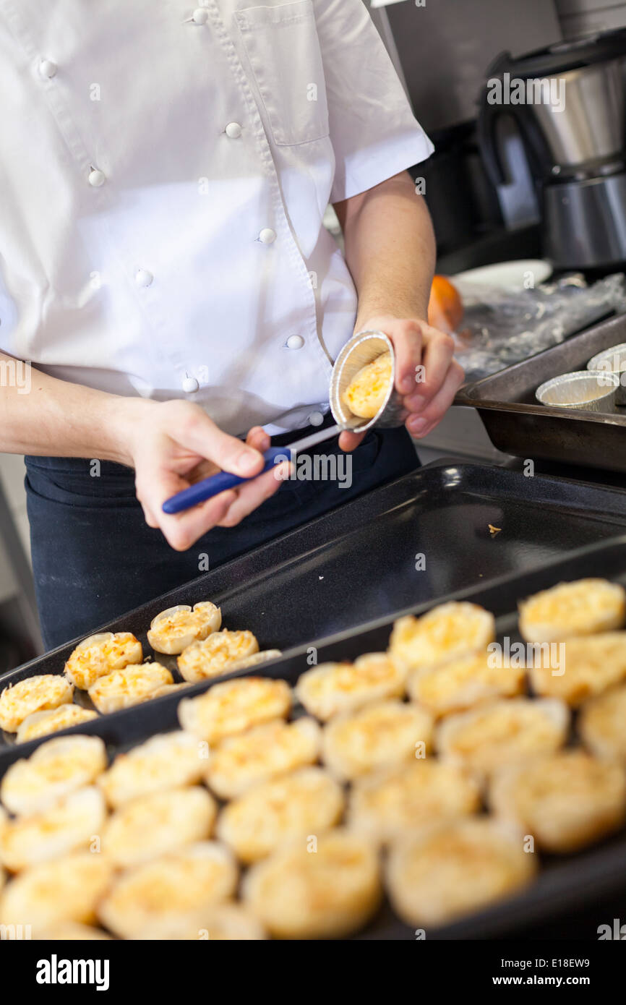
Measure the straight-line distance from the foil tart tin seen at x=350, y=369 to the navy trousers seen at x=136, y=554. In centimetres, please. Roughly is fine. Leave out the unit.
27
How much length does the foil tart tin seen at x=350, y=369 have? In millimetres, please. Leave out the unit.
85
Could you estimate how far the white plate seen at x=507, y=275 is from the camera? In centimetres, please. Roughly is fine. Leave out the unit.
188
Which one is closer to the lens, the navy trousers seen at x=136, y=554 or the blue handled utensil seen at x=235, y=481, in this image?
blue handled utensil
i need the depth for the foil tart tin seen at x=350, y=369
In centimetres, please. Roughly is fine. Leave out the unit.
120
